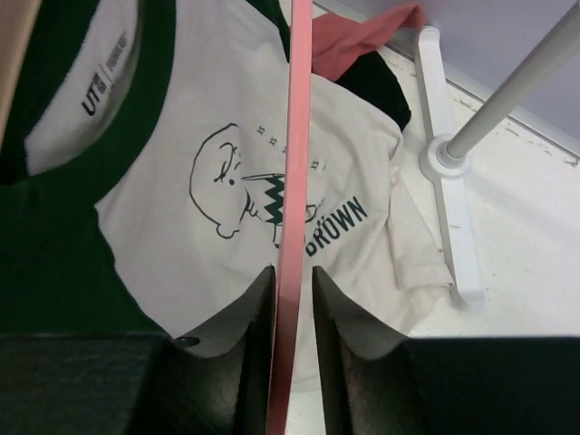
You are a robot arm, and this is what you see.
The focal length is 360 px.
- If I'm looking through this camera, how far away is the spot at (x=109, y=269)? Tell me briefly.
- Approximately 0.190 m.
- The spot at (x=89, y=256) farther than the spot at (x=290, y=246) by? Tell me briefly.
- About 0.082 m.
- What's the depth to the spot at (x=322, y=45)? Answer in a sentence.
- I'd estimate 0.462 m.
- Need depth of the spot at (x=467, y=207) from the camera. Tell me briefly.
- Approximately 0.435 m.
